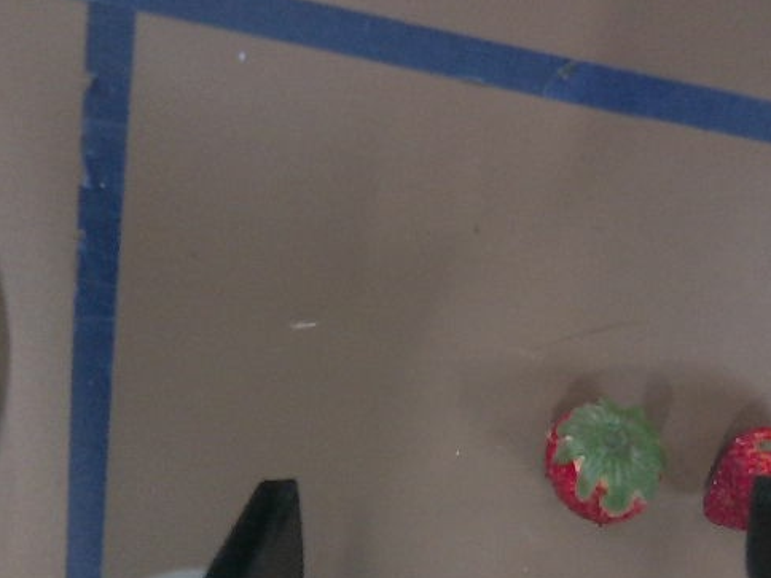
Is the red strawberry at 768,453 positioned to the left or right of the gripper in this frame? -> right
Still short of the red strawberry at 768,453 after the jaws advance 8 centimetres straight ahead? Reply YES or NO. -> NO
